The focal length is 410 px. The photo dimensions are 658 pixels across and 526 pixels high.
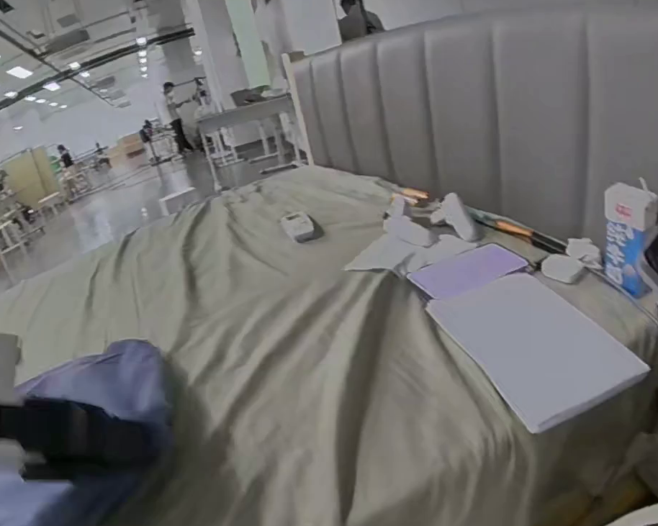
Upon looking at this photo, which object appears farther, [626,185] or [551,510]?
[626,185]

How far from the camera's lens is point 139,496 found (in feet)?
0.913

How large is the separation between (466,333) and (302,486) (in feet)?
0.767

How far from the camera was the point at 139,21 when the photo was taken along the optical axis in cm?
615.4

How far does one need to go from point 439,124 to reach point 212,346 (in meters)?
0.566

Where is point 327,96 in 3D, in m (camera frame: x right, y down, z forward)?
(0.000, -0.456, 1.070)

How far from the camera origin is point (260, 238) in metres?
0.784

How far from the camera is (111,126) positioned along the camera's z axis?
6380mm

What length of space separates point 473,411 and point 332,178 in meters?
0.847

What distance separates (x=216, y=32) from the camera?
5.207 metres

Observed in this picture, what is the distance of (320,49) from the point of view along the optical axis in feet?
9.793

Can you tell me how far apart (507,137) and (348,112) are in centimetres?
49.3

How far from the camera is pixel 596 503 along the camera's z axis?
382mm

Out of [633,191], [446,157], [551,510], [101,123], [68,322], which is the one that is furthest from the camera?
[101,123]

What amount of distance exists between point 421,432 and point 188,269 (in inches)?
21.57

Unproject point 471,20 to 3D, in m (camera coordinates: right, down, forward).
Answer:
(0.230, -0.407, 0.583)

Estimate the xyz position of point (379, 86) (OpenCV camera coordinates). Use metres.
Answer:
(0.110, -0.390, 0.856)

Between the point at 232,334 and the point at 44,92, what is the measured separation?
779.1cm

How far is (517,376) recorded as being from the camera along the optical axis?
0.336 meters

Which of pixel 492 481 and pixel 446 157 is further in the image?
pixel 446 157

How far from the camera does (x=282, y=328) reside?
48.2cm

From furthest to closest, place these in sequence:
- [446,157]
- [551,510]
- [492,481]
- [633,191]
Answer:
[446,157] > [633,191] > [551,510] > [492,481]

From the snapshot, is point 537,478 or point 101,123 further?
point 101,123
